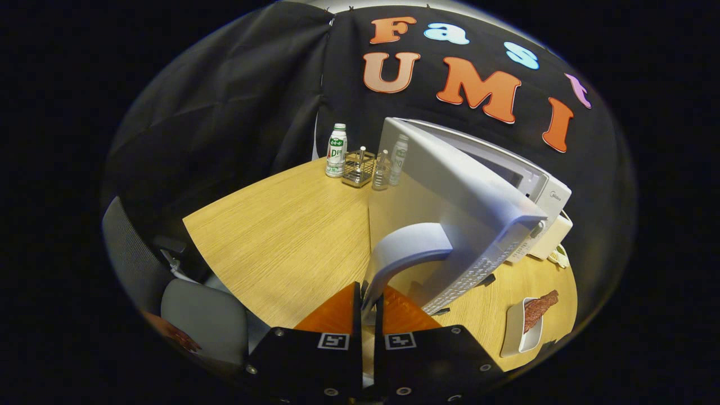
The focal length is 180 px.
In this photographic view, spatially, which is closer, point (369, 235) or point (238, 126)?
point (369, 235)

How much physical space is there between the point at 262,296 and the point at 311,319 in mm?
206

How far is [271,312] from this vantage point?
204mm

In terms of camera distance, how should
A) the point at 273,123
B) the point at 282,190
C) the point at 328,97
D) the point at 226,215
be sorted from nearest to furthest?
the point at 226,215
the point at 282,190
the point at 273,123
the point at 328,97

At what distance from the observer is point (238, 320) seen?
0.511 meters

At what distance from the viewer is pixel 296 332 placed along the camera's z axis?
0.065 meters

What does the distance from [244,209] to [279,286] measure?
256mm

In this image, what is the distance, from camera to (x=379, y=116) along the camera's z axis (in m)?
0.806

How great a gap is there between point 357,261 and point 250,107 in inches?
30.04

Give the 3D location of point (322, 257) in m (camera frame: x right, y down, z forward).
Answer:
(-0.078, 0.099, 0.315)

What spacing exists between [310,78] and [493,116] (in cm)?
89.9

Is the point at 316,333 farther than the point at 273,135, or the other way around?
the point at 273,135

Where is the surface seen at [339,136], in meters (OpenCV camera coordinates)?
(-0.079, -0.256, 0.515)

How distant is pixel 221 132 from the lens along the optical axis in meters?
0.470

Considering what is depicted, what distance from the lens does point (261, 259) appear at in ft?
0.930

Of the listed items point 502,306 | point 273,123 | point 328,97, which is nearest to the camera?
point 502,306

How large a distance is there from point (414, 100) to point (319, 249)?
806 millimetres

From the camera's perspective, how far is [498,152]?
27.8cm

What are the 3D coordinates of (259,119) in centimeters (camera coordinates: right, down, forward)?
(-45.4, -44.5, 60.5)

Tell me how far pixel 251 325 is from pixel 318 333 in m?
0.949

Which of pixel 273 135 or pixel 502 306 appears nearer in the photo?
pixel 502 306

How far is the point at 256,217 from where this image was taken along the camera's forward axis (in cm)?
37.5

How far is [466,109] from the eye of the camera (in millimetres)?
584
